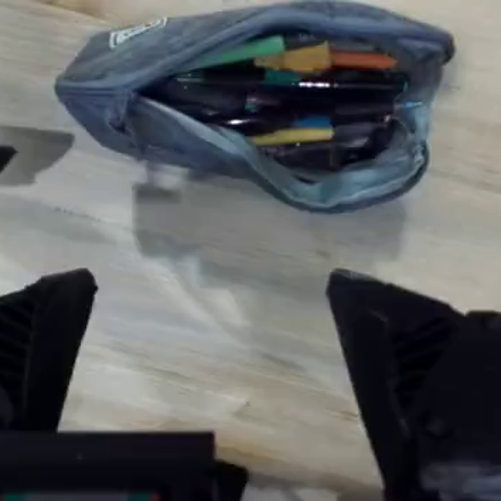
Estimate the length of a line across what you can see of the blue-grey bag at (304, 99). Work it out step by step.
True size ≈ 22.3 cm
Opposite edges: (84, 47), (431, 129)
Size in pixels = √((431 - 84)² + (129 - 47)²) = 357 px
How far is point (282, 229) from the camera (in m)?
0.384
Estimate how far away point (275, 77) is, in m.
0.317
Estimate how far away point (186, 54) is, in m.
0.264
